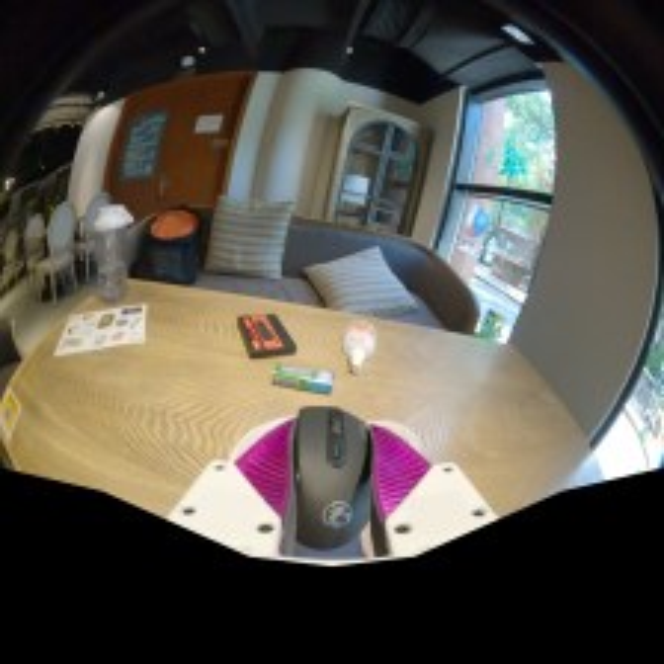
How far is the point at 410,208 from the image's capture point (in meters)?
2.236

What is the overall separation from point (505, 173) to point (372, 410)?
5.859 feet

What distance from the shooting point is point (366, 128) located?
1720 mm

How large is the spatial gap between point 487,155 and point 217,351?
207.0 centimetres

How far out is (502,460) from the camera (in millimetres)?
284

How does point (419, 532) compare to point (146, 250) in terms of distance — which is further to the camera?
point (146, 250)

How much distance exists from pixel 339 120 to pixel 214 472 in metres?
2.814

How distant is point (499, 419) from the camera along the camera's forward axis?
369 millimetres

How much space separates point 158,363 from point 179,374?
0.048m

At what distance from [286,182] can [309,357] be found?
7.769 feet

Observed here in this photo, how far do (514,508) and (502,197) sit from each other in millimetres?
1714

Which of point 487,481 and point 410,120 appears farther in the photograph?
point 410,120

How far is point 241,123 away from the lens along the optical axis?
1845 millimetres

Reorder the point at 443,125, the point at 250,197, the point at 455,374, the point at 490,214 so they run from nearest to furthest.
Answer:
the point at 455,374, the point at 490,214, the point at 443,125, the point at 250,197

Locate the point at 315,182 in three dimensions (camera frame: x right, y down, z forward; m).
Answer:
(-0.168, -1.483, 2.286)

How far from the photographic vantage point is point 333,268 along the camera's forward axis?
130.2cm

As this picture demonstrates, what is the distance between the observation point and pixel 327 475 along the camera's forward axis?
112 mm

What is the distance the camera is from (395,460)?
109mm

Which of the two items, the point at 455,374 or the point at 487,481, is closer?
the point at 487,481

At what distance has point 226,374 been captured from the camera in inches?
13.84

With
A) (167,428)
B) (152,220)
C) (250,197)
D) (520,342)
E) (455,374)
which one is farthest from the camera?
(250,197)

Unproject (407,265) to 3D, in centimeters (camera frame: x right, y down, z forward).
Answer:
(44.7, -39.1, 147.0)

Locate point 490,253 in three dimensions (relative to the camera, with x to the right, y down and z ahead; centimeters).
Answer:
(107.2, -52.6, 146.7)
